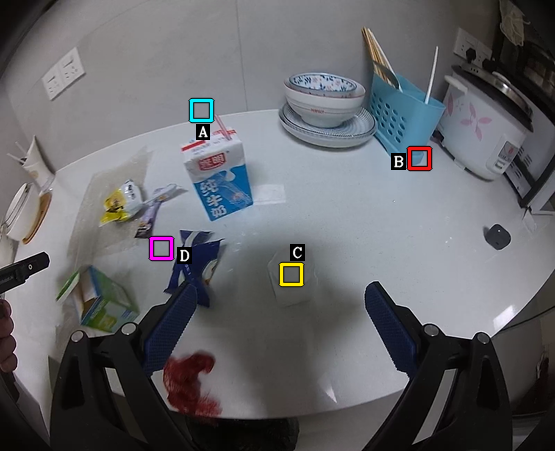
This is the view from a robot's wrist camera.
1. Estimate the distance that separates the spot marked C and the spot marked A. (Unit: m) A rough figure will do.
0.44 m
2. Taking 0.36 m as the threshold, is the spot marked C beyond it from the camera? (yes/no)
no
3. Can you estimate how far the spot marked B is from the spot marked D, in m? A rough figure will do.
0.46 m
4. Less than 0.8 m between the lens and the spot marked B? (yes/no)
yes
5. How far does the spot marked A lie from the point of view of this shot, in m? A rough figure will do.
0.42 m
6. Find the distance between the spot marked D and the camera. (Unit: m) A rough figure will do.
0.26 m
